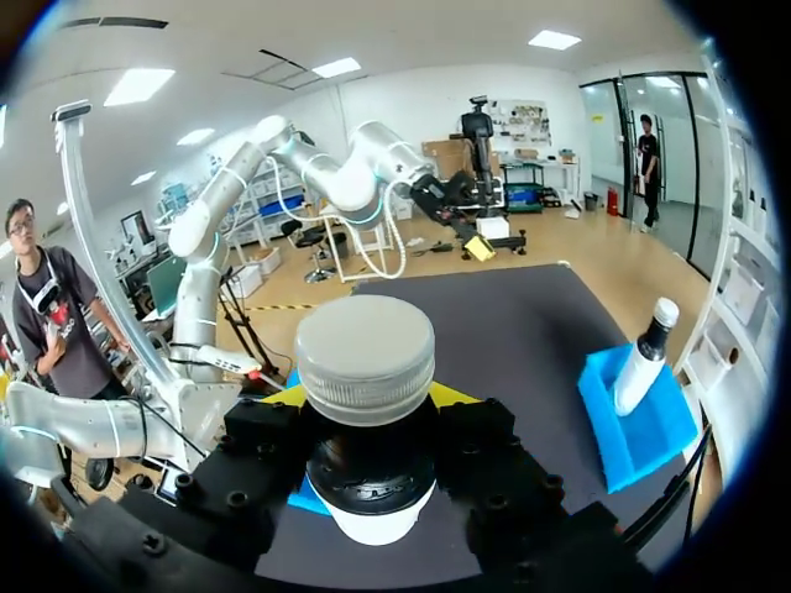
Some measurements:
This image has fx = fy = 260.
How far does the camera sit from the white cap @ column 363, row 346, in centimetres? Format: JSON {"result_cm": 7.6}
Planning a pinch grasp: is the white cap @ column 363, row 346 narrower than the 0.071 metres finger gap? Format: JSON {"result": true}
